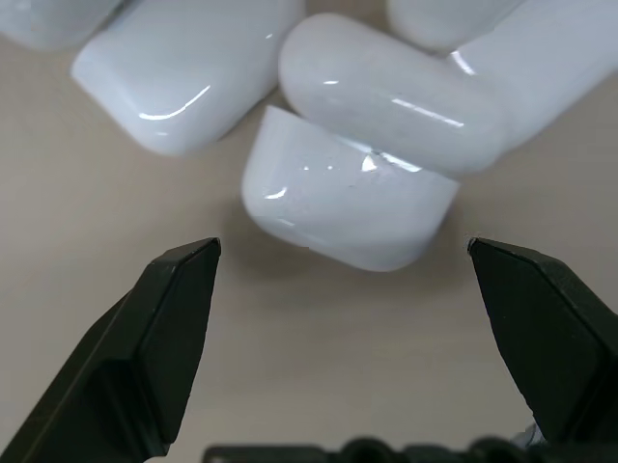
measured depth of the spot at pixel x=575, y=18 (centimetres): 7.5
the spot at pixel x=181, y=182 camera depth (centimetres): 9.6
distance camera to the spot at pixel x=484, y=278 (centimetres): 9.1
farther target (the spot at pixel x=114, y=16, the spot at pixel x=471, y=265): spot at pixel x=471, y=265
more distant: the spot at pixel x=302, y=20 or the spot at pixel x=288, y=253: spot at pixel x=288, y=253
distance the spot at pixel x=288, y=253 to the spot at pixel x=575, y=18 (centimetres): 8.0
